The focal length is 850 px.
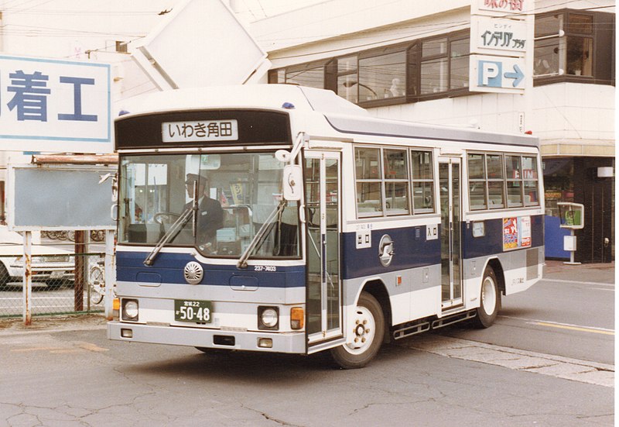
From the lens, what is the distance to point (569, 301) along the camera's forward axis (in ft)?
53.5

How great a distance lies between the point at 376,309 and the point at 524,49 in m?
14.5

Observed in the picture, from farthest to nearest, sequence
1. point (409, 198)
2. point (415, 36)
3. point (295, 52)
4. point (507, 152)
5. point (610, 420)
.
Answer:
point (295, 52) > point (415, 36) > point (507, 152) > point (409, 198) > point (610, 420)

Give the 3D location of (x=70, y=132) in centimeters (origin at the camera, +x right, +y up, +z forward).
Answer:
(-374, 127, 1339)

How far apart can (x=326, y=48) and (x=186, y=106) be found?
24.4 metres

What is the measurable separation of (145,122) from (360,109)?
270 centimetres

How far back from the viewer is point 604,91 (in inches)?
953

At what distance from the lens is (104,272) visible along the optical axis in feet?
47.6

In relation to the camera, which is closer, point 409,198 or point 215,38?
point 409,198

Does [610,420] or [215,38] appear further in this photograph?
[215,38]

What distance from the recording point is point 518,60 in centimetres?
2244

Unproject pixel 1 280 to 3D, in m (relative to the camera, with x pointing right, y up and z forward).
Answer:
(-6.14, -1.34, 17.06)

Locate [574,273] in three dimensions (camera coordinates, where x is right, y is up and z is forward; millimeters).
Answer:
(6900, -1551, 22250)

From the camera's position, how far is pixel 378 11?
1169 inches

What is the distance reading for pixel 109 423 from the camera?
23.9 ft

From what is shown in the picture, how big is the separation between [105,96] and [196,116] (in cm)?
523

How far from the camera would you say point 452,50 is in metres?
27.0

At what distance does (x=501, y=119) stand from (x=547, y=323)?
13470 mm

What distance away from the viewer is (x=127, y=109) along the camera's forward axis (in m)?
9.48

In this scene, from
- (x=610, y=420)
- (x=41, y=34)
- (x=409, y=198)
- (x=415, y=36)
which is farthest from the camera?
(x=41, y=34)

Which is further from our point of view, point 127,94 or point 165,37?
point 127,94

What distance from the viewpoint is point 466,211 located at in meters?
11.9

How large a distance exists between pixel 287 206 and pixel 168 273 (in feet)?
4.94
